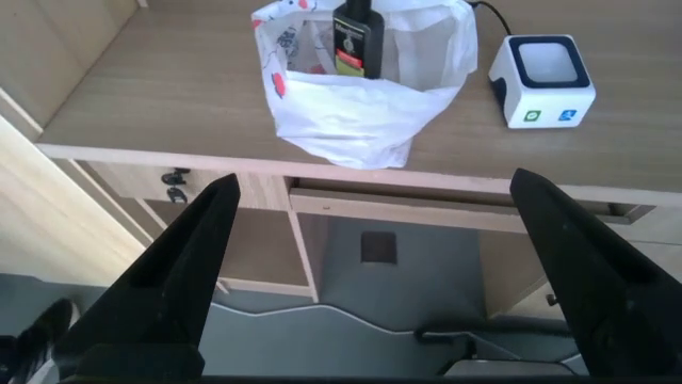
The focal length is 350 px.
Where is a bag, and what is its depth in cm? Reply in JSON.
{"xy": [353, 107], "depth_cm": 36.3}
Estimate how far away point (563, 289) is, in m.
0.10
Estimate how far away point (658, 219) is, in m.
0.46
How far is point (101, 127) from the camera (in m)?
0.46
